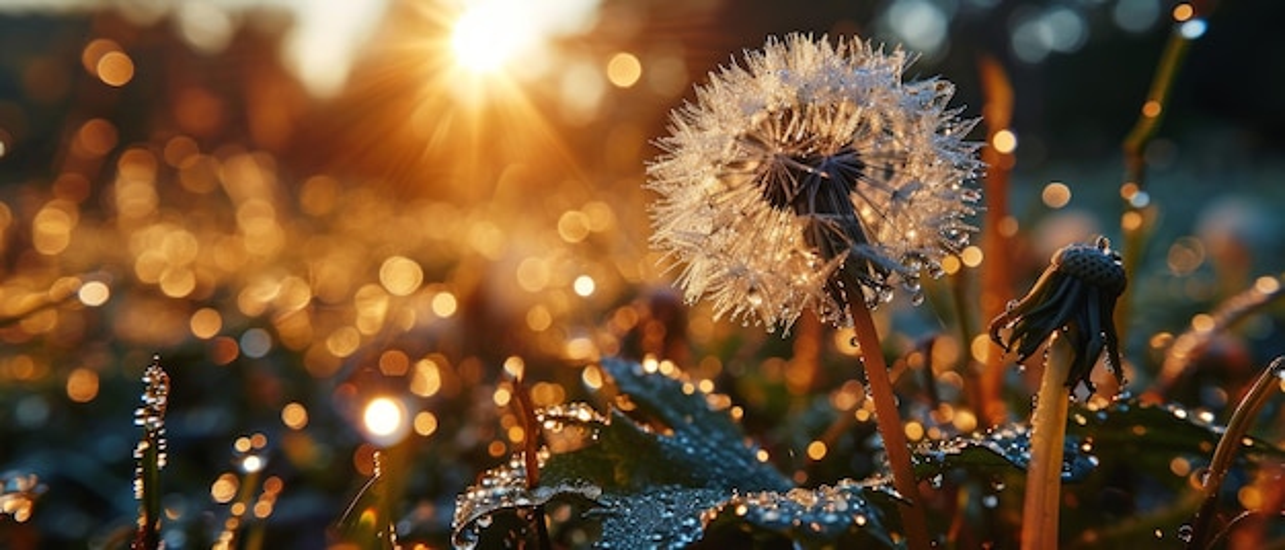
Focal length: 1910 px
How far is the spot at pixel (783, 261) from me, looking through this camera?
About 248 mm
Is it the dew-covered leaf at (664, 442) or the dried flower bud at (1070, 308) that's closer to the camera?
The dried flower bud
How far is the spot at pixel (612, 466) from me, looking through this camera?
About 266 mm
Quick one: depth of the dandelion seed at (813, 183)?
About 246 mm
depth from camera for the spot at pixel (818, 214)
About 244 mm
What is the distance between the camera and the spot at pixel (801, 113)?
About 256 mm
